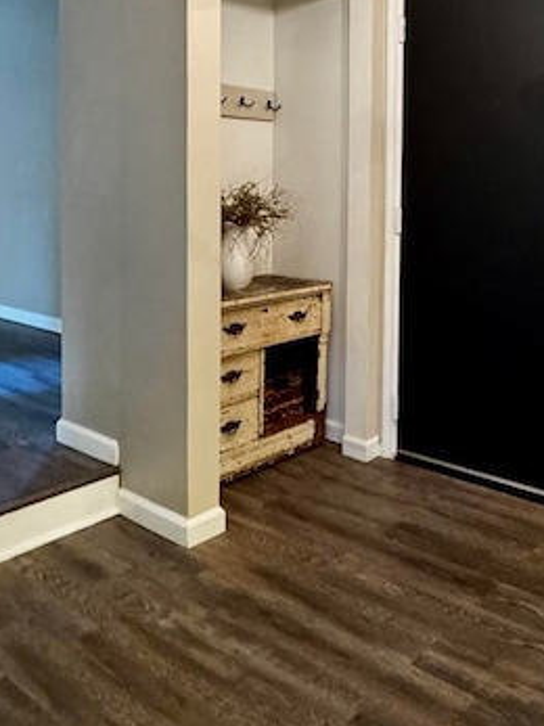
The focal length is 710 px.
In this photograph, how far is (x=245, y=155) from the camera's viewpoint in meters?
3.44

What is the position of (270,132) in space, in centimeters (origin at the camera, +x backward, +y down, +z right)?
(-350, -118, 1)

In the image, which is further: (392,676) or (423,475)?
(423,475)

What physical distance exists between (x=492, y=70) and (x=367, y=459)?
5.85 feet

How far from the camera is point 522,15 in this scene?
93.8 inches

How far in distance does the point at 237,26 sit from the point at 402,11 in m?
0.87

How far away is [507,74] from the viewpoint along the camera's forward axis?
248 cm

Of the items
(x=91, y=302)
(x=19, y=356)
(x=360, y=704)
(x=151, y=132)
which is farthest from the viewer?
(x=19, y=356)

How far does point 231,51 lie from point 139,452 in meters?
1.83

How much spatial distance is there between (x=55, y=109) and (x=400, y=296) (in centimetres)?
322

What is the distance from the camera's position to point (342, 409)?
11.3ft

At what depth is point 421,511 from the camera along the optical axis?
2.80 metres

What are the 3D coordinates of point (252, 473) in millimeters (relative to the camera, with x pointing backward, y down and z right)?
(-3232, 423, -41)

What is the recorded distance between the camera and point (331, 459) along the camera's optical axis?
3346 millimetres

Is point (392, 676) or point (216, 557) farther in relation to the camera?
point (216, 557)

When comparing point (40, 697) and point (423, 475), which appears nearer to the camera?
point (40, 697)

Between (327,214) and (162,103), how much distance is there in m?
1.11

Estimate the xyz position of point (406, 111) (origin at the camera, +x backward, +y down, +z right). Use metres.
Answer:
(-2.85, -1.09, 0.58)

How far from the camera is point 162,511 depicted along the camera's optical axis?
2.79 meters

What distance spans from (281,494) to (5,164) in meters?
3.94

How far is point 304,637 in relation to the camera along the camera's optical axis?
7.09 feet

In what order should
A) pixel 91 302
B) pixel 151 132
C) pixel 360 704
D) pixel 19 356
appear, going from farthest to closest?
pixel 19 356, pixel 91 302, pixel 151 132, pixel 360 704

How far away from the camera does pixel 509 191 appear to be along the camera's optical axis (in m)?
2.58
